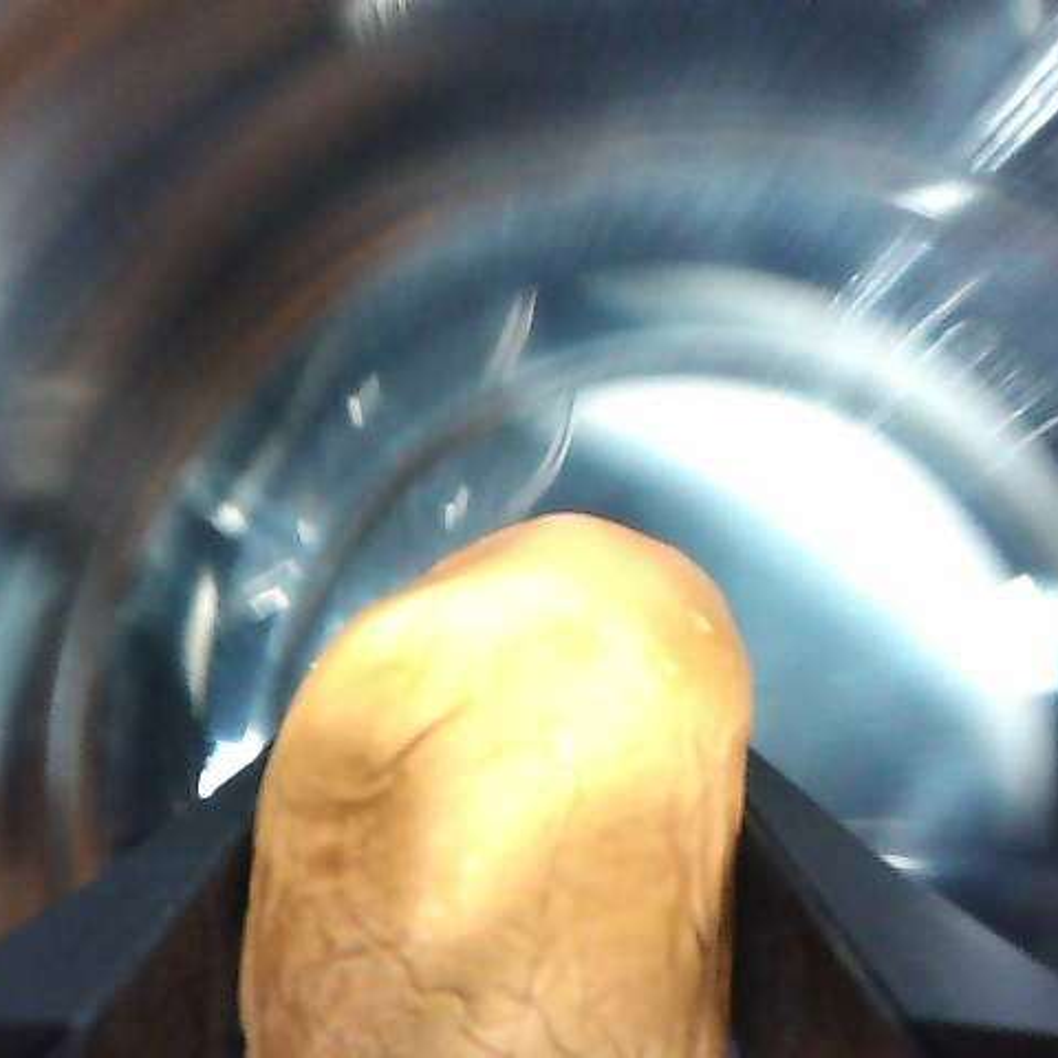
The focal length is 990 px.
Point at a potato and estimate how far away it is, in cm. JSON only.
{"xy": [499, 814], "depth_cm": 8.4}
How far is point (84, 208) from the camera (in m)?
0.122
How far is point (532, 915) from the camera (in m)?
0.082
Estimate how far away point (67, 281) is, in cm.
12.6
